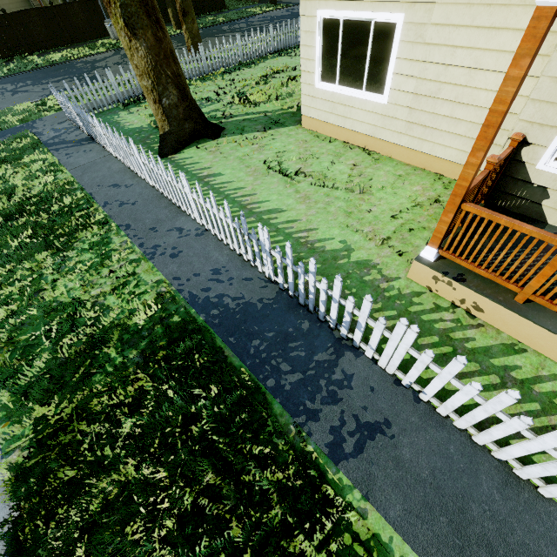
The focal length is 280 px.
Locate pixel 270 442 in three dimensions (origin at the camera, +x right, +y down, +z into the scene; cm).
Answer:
(-9, 182, 310)

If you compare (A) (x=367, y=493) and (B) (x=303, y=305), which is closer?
(A) (x=367, y=493)

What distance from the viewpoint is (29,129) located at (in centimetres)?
1009

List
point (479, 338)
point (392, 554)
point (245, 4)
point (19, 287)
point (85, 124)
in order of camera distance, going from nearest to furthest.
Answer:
point (392, 554), point (479, 338), point (19, 287), point (85, 124), point (245, 4)

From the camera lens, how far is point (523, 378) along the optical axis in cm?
327

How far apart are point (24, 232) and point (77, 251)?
1.48 metres

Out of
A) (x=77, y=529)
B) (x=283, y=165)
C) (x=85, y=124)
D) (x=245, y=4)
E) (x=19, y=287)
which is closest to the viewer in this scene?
(x=77, y=529)

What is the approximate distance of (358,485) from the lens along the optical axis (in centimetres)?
278

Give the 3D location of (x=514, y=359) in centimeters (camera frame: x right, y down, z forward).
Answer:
(288, 99, 340)

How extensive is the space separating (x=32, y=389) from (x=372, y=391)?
14.8 ft

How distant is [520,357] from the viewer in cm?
341

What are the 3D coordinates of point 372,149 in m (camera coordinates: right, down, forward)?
(2.26, -3.12, 6.73)

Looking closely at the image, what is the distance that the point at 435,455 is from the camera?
9.47 ft

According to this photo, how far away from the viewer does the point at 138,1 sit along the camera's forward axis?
19.3 ft

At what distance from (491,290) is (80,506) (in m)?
5.24

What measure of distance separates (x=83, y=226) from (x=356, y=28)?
270 inches

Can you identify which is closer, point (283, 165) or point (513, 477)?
point (513, 477)

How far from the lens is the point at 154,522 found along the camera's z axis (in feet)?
9.10

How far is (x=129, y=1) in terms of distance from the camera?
5.83 meters

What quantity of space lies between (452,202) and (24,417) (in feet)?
19.2

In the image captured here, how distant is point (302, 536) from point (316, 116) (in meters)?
8.21

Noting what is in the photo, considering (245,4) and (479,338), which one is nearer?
(479,338)

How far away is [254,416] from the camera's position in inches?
129
